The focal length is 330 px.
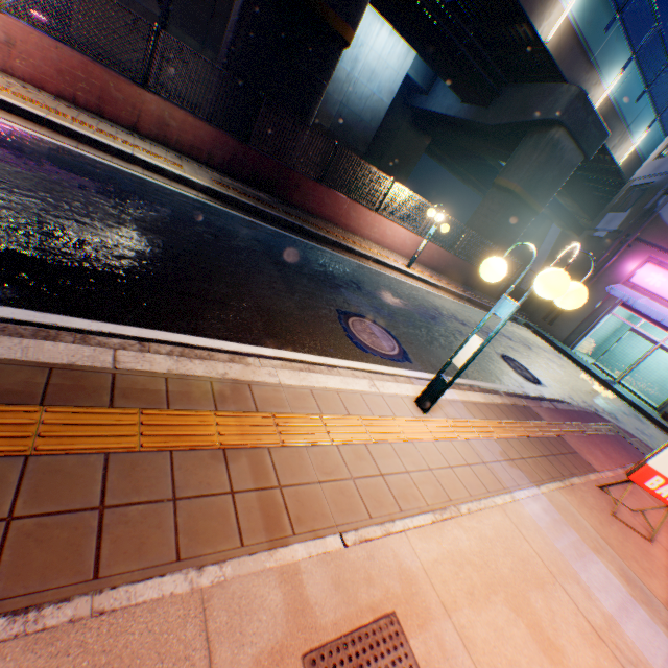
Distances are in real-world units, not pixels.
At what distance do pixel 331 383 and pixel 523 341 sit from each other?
1245 cm

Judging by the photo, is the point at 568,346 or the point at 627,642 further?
the point at 568,346

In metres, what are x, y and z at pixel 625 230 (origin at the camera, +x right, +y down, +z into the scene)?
(13.98, -4.97, 16.00)

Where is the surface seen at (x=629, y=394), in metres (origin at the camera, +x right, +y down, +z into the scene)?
(13.42, 2.72, 15.15)

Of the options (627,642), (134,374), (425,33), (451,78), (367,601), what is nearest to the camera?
(367,601)

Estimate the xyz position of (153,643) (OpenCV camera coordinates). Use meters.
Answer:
(-0.77, 1.32, 1.42)

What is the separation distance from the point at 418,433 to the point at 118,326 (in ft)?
10.6

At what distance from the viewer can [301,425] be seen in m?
2.93

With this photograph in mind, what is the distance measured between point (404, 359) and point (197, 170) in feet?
23.3

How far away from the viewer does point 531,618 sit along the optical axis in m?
2.50

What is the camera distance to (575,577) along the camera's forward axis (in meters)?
3.12

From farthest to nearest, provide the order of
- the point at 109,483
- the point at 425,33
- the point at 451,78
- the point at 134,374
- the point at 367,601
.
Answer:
the point at 451,78
the point at 425,33
the point at 134,374
the point at 367,601
the point at 109,483

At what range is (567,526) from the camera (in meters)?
3.76

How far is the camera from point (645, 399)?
1647cm

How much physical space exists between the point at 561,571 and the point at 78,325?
4872 mm

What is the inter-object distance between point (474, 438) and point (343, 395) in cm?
197

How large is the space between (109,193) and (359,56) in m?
19.4

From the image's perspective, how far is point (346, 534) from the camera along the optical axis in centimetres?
229

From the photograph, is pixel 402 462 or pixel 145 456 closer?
pixel 145 456

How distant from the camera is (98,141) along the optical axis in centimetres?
652

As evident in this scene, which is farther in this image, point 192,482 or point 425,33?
point 425,33

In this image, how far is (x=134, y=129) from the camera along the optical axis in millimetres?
8141

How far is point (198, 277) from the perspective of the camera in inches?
181
